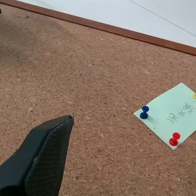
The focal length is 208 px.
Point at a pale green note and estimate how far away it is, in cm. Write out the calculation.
Location: (176, 114)
Endpoints: (161, 94), (194, 132)
Apparent size = √((194 − 161)² + (132 − 94)²) = 50 px
Actual size ≈ 5.1 cm
Distance from the camera = focal length × actual size / apparent size = 208 × 5.1 / 50 = 21.2 cm
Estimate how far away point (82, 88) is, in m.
0.21
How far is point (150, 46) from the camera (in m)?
0.28
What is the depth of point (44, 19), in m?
0.30
